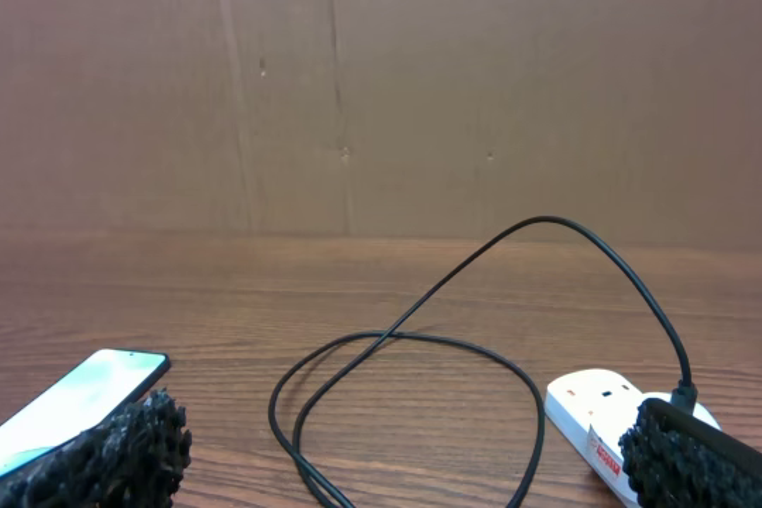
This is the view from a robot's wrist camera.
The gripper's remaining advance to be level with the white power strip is 175 mm.
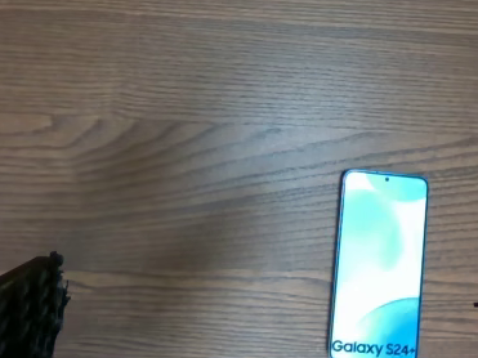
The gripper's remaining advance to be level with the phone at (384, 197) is 222 mm.
